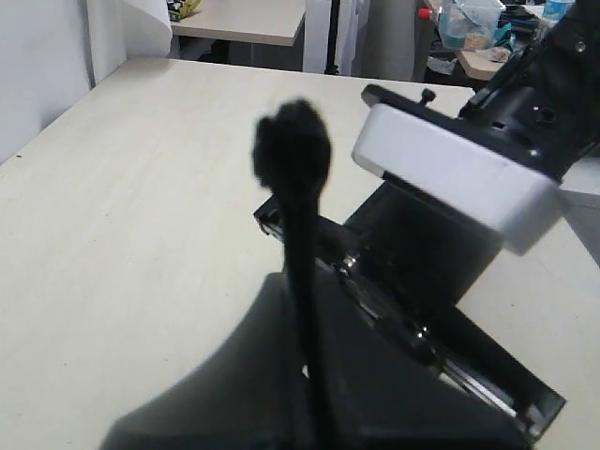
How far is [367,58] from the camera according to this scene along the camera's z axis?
2.840 meters

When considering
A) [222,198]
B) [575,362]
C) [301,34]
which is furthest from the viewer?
[301,34]

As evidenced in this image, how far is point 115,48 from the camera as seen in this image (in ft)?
2.798

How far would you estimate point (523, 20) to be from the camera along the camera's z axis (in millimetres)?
1181

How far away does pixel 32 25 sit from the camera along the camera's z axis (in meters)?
0.609

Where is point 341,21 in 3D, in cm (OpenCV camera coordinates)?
(9.9, -41.4, 105.0)

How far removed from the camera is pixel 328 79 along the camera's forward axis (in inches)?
34.61

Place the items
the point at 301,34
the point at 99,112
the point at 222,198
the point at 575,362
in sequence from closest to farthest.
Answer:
the point at 575,362, the point at 222,198, the point at 99,112, the point at 301,34

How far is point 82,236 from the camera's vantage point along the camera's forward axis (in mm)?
472

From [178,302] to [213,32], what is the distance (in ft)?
3.155

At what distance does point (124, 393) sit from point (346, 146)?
17.13 inches

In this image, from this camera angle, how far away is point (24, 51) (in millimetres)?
599

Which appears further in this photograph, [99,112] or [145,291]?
[99,112]

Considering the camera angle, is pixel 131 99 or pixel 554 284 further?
pixel 131 99

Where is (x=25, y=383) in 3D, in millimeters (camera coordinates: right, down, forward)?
(-195, 129, 334)

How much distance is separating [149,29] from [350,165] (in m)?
0.524

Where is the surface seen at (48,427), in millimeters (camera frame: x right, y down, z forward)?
(-165, 148, 308)

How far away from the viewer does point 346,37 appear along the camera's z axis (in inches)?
44.74

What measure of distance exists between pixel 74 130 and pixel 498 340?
601 mm

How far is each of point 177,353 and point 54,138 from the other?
1.397ft

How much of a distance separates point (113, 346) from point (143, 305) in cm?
4.5

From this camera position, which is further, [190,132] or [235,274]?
[190,132]

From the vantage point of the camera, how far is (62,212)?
50.5 cm
